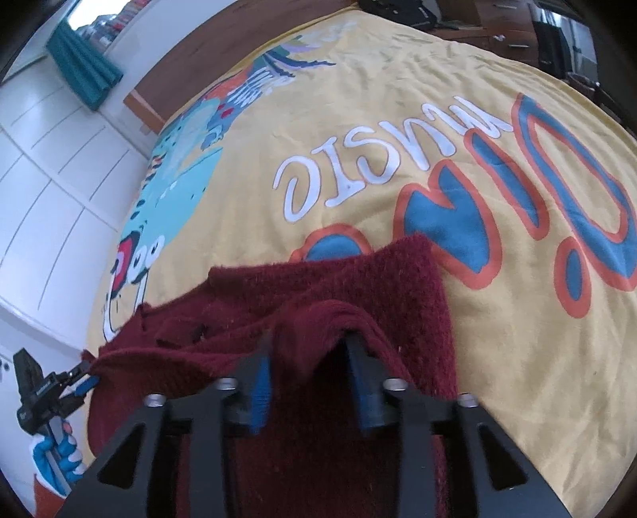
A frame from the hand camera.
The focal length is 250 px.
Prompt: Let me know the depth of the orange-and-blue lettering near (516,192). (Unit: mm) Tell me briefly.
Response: I'd estimate 130 mm.

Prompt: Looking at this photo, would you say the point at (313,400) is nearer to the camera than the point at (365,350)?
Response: No

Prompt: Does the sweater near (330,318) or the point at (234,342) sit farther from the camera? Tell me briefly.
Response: Looks like the point at (234,342).

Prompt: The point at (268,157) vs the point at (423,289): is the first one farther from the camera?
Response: Yes

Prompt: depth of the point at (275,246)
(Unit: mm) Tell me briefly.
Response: Roughly 222 mm from the viewpoint.

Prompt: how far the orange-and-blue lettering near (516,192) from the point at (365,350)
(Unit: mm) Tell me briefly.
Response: Just about 163 mm.

